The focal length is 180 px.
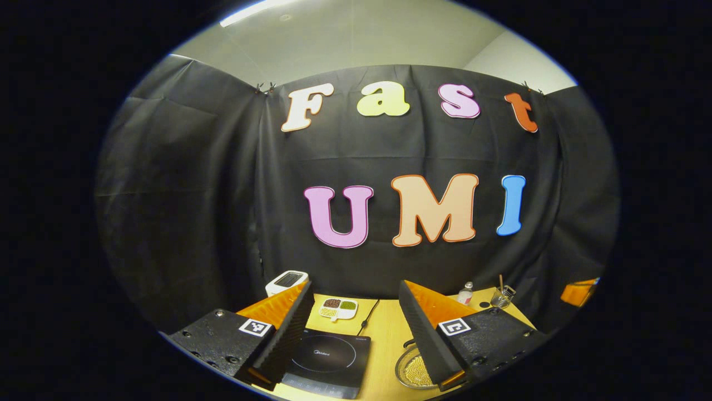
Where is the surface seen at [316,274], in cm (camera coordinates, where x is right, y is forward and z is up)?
(-18.4, 73.6, -36.3)

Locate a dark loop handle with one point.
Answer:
(409, 343)

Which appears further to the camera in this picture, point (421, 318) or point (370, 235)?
point (370, 235)

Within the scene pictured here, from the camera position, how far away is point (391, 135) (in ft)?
2.109

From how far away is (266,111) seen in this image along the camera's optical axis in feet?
2.554

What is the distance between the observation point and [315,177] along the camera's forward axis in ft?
2.336

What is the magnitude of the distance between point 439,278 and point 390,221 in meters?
0.354

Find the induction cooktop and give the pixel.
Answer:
(327,362)

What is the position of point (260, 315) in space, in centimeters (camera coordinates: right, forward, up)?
(-6.2, 7.9, -8.0)

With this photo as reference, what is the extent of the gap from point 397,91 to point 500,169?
58.7 centimetres

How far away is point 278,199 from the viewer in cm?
76.0

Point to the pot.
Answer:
(414, 370)

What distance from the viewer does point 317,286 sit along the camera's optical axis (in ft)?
2.429

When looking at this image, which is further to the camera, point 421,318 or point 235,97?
point 235,97

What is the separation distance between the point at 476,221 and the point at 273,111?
114.9 cm

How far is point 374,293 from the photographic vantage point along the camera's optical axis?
69.0cm

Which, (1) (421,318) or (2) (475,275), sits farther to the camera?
(2) (475,275)

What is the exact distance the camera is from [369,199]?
2.175 ft

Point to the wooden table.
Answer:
(384, 339)

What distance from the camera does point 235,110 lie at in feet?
2.086

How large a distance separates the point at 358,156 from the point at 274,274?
757mm
